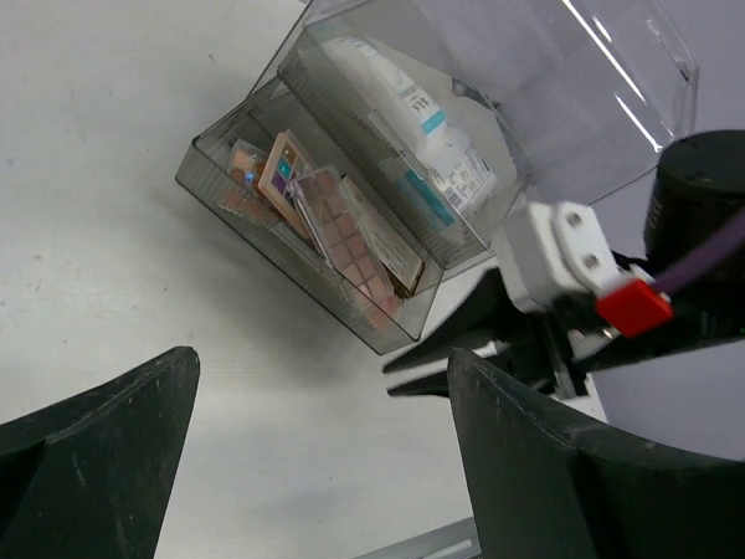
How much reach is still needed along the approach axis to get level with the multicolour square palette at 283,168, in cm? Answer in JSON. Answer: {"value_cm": 28.0}
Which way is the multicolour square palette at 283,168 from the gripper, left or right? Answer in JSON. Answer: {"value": "left"}
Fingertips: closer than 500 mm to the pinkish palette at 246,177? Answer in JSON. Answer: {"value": true}
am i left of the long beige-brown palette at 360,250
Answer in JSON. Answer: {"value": true}
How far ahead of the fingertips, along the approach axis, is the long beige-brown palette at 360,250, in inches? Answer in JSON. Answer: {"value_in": 9.3}
